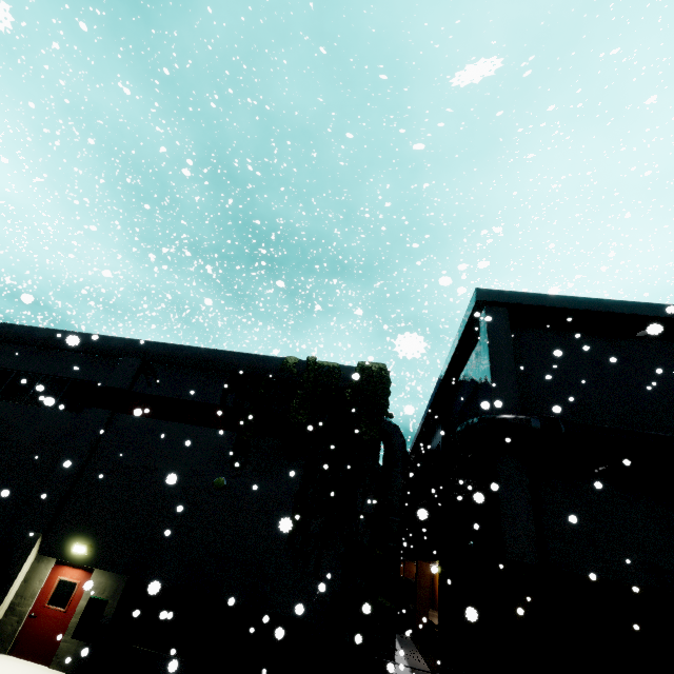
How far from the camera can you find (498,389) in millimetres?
13383

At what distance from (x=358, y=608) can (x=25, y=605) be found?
10.5 metres

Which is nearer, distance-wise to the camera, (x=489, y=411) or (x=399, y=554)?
(x=399, y=554)

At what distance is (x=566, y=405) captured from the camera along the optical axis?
13.3 meters

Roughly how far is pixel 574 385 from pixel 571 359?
4.17 feet

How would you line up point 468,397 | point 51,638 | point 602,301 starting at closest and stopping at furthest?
point 51,638 < point 602,301 < point 468,397

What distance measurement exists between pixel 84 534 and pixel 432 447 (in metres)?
24.4

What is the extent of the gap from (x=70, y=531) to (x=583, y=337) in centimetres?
2158

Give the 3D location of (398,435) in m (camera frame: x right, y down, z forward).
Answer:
(2.54, 4.05, 13.87)

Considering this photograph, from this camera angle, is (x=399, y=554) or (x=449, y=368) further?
(x=449, y=368)

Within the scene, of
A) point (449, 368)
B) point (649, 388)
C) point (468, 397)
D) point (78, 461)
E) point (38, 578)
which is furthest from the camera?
point (449, 368)

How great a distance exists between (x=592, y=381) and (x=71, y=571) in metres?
20.3

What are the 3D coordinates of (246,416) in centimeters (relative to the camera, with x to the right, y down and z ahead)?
(-361, 319, 1350)

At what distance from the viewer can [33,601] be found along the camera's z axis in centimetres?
1063

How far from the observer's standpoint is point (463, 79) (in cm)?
120

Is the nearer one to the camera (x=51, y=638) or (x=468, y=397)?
(x=51, y=638)

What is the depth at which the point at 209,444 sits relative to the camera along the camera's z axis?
1305 centimetres

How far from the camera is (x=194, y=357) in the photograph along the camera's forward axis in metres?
15.1

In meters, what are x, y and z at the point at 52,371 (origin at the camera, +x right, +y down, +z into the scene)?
(-13.02, 1.56, 15.41)

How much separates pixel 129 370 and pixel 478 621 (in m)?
17.9

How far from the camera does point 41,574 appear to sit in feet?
36.2

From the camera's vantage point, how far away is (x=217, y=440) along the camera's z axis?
516 inches

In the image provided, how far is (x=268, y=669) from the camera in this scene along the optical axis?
9.52 metres
